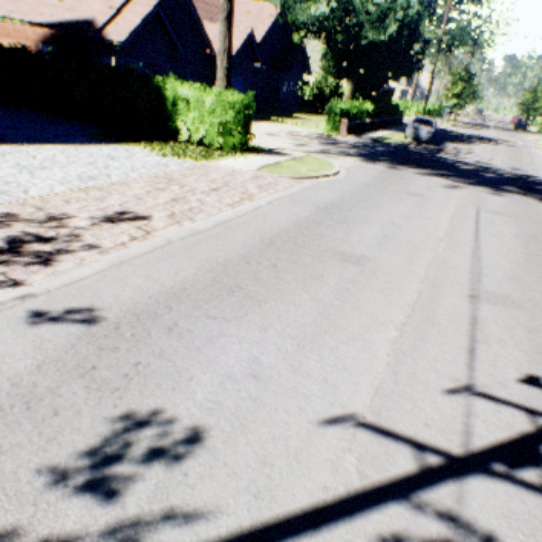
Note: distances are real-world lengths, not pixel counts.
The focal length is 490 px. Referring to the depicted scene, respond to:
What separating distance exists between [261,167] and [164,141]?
15.3ft

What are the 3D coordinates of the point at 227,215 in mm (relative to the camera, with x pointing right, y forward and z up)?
(-955, 11173, 1264)

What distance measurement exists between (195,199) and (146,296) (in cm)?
523

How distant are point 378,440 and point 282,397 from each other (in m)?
1.10

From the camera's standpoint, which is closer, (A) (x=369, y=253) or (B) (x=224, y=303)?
(B) (x=224, y=303)

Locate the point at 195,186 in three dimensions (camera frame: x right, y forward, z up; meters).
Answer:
(-1.96, 13.11, 2.24)

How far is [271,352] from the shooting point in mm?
6042

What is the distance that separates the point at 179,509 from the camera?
3.82 m

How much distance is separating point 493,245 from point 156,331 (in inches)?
357

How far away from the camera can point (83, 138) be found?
17.4 meters

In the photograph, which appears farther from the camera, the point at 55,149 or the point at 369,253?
the point at 55,149

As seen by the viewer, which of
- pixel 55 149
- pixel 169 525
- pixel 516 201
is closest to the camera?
pixel 169 525

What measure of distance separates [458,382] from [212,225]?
609 centimetres

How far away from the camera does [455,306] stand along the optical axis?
26.5ft

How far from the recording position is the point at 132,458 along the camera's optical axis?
425 centimetres

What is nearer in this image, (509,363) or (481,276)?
(509,363)

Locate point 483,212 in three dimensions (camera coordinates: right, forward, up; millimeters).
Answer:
(6873, 15407, 1908)

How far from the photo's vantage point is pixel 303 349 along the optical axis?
6.20 metres

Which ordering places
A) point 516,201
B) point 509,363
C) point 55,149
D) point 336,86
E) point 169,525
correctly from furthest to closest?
1. point 336,86
2. point 516,201
3. point 55,149
4. point 509,363
5. point 169,525

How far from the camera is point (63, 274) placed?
734 cm

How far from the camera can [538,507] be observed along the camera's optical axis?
4.20 m

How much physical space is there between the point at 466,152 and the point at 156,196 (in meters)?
26.6

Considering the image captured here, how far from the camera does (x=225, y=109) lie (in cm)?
1776
